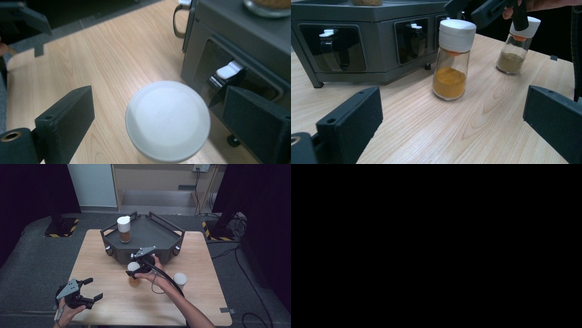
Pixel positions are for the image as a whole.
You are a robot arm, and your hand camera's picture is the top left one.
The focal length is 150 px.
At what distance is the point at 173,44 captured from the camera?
410mm

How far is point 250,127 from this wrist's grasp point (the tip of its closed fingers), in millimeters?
60

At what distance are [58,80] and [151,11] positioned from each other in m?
0.37

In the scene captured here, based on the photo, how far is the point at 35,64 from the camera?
0.41 m

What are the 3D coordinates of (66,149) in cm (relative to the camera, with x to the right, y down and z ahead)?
(-3.5, 3.0, 6.6)

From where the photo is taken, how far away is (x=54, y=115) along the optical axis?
0.06m

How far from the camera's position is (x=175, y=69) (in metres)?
0.36

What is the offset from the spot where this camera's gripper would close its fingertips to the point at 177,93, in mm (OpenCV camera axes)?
(31, 8, 74)

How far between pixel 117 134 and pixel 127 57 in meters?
0.20

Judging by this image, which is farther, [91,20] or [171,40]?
[91,20]

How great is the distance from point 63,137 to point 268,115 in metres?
0.09

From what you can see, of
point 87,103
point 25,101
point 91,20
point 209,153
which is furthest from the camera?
point 91,20

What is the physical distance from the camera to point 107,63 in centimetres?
38.7

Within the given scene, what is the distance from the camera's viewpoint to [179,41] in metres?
0.42

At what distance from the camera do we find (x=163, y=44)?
41.4 centimetres

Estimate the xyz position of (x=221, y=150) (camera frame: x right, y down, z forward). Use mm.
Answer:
(130, 118, 254)

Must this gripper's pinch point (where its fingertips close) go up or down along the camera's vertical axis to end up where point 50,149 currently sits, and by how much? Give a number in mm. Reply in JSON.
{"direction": "down", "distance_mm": 21}

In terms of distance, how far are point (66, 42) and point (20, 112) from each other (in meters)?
0.23

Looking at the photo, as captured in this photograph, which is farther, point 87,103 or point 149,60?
point 149,60

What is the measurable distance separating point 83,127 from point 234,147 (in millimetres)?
270

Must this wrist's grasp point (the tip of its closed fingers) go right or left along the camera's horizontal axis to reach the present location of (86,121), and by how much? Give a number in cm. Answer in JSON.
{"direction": "left", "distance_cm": 4.2}

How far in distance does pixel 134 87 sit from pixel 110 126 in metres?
0.10

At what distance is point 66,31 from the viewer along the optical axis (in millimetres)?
1426

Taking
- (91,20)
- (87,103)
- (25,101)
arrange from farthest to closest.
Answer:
(91,20)
(25,101)
(87,103)

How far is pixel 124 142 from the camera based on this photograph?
0.26 metres

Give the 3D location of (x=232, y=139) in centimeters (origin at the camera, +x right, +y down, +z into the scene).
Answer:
(15.0, 9.8, 25.3)

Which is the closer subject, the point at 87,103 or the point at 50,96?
the point at 87,103
